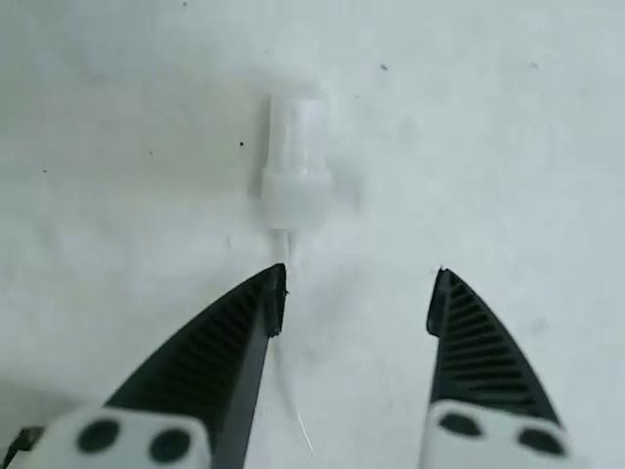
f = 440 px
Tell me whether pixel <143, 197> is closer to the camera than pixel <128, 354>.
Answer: yes
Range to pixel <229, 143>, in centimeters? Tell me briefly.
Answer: Approximately 15.3 cm.
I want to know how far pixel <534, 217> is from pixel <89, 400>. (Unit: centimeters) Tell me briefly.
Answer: Estimated: 20.1 cm.
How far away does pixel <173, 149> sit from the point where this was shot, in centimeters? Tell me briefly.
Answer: Close to 15.3 cm.
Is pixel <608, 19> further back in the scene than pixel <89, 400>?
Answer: no
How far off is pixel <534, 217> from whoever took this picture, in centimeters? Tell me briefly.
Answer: Approximately 16.3 cm.
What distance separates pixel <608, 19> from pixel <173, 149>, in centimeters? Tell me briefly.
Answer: Estimated: 14.6 cm.
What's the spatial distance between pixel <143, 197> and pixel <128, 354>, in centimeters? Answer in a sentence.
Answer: My estimate is 7.2 cm.
